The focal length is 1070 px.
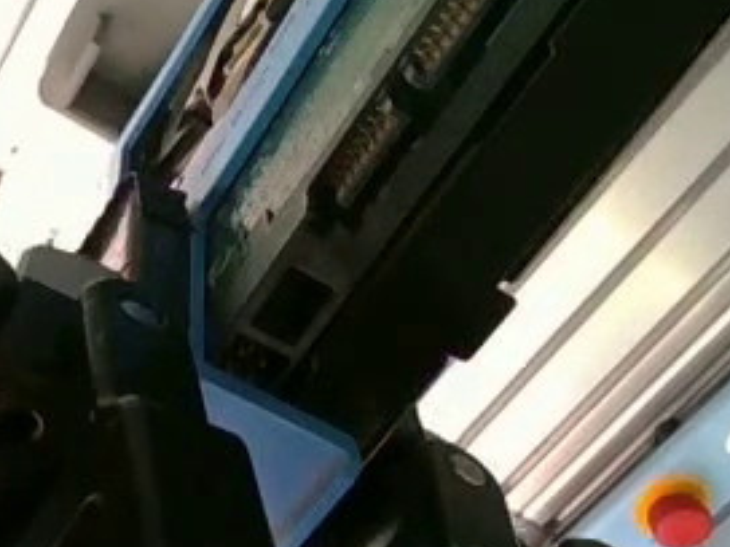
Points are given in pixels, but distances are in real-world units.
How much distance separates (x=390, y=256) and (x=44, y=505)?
48 mm

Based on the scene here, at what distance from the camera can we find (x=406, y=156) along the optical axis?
12.1cm

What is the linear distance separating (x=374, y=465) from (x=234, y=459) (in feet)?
0.150

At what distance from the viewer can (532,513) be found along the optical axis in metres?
0.608

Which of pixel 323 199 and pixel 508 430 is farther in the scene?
pixel 508 430

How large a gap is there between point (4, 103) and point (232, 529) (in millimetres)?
419

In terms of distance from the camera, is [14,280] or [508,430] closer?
[14,280]

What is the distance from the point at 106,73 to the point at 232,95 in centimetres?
29.3

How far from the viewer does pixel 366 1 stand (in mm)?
138

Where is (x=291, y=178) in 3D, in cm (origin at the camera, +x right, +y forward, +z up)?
(-0.9, 13.3, 1.2)

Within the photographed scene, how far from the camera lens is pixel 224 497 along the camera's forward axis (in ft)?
0.287

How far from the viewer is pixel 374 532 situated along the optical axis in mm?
128

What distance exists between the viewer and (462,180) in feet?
0.394

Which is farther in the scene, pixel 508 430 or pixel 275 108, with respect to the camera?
pixel 508 430

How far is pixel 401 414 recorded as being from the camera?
13.1cm

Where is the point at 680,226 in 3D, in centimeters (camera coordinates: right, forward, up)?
(14.5, 53.5, 2.1)

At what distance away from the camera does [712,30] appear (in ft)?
0.379

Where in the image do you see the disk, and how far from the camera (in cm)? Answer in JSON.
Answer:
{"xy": [452, 22], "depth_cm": 11.8}
